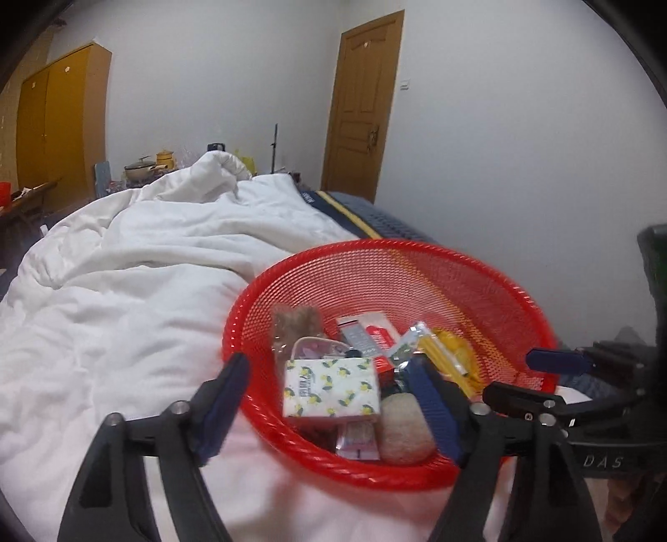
**Question:** For the spot at column 264, row 112 and the spot at column 173, row 323, whose distance to the camera is larger?
**Answer:** the spot at column 264, row 112

**Question:** whats closer to the camera the spot at column 468, row 197 or the spot at column 173, row 162
**Answer:** the spot at column 468, row 197

**Question:** Which is more close to camera, the spot at column 206, row 410 or the spot at column 465, row 159?
**Answer:** the spot at column 206, row 410

**Question:** Work out how far the spot at column 434, row 94 is from the camera's viewpoint.
**Answer:** approximately 1164 millimeters

**Question:** If you measured straight from the spot at column 465, row 159 to the spot at column 264, row 112 with a ruler, what would you get?
**Answer:** approximately 1829 millimeters

**Question:** How far is the spot at column 434, row 94 from the spot at column 173, row 162?
**Answer:** approximately 2017 millimeters

